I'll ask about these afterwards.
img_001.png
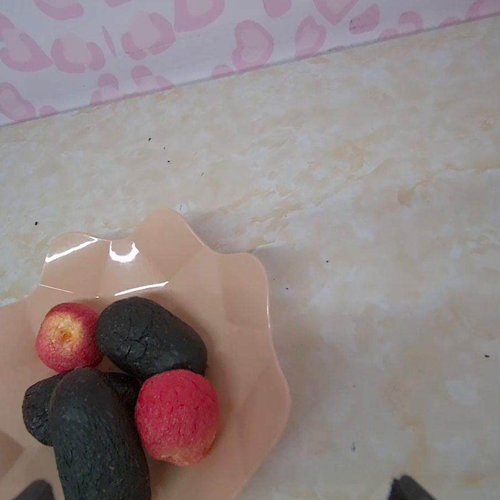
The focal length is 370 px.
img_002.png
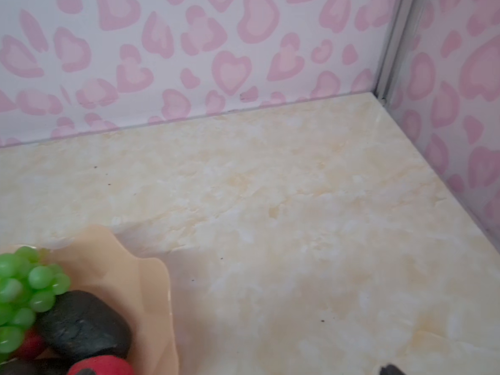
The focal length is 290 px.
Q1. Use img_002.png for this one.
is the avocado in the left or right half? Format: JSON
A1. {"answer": "left"}

